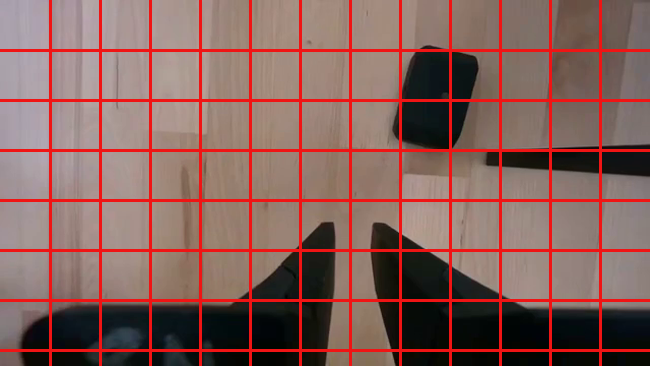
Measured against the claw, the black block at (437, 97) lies right.
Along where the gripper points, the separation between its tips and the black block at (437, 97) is 12cm.
